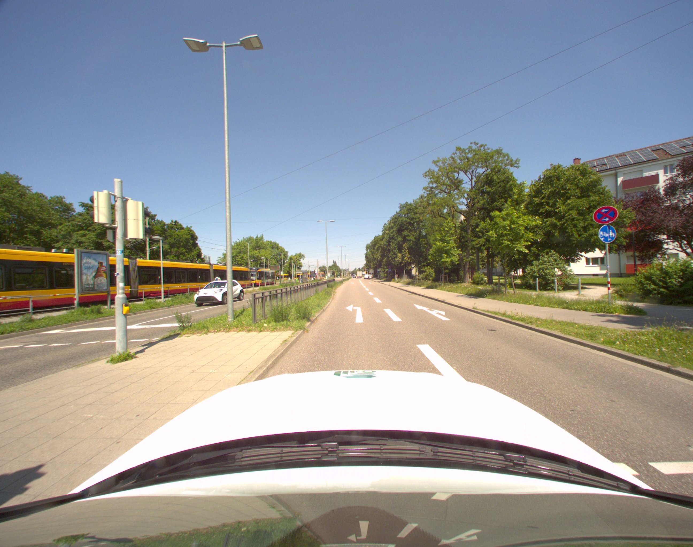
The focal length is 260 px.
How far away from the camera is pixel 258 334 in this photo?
641 cm

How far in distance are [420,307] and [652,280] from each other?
8.99 meters

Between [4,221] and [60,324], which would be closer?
[60,324]

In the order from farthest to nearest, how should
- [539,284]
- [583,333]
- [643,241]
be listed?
1. [643,241]
2. [539,284]
3. [583,333]

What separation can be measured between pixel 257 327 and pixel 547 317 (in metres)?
8.37

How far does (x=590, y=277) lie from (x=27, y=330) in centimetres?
5219

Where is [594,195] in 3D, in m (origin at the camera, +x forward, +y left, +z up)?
(18.84, -17.68, 5.45)

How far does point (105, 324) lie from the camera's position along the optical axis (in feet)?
34.7

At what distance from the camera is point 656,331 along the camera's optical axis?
16.7 feet

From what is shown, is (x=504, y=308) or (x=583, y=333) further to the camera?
(x=504, y=308)

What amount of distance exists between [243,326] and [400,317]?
5.24 m

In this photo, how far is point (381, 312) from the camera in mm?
10461

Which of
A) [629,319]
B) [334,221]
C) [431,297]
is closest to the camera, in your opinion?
[629,319]

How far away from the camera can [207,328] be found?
7.34 metres

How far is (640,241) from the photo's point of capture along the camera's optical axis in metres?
22.3

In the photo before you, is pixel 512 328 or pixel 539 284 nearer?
pixel 512 328

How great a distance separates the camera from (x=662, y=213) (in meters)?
18.4

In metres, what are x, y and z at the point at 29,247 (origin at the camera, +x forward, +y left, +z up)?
(14.32, 17.79, 1.32)

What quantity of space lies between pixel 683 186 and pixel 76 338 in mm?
36451

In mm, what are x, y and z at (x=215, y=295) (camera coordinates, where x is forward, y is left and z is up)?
(16141, 8482, -1471)

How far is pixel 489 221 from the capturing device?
45.5 feet

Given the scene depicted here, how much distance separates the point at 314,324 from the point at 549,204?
22.9 m

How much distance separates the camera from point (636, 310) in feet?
26.4
